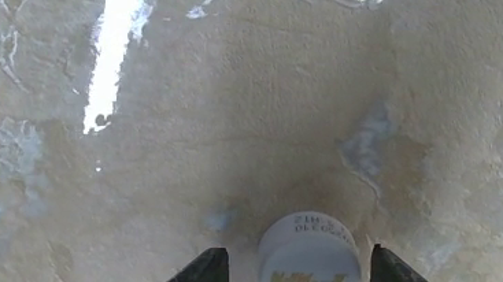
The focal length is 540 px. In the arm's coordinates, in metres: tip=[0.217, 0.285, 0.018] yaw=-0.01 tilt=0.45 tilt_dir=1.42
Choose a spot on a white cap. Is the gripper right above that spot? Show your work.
White cap: at (309, 258)
Where the gripper would land: (297, 259)
Error right in the picture ≈ 0.003 m
Error up in the picture ≈ 0.000 m
Picture right, in the arm's axes = (cos(yaw), sin(yaw)) = (cos(-0.01), sin(-0.01)) = (1.000, -0.010)
Picture up, in the arm's axes = (-sin(yaw), cos(yaw)) = (0.010, 1.000)
Move = error right × picture right + error up × picture up = 0.003 × (1.000, -0.010) + 0.000 × (0.010, 1.000) = (0.003, 0.000) m
New position = tip + move = (0.217, 0.285) + (0.003, 0.000) = (0.220, 0.285) m
Distance to move = √(0.003² + 0.000²) = 0.003 m
Lined up (within 0.02 m)? 0.003 < 0.02, so yes
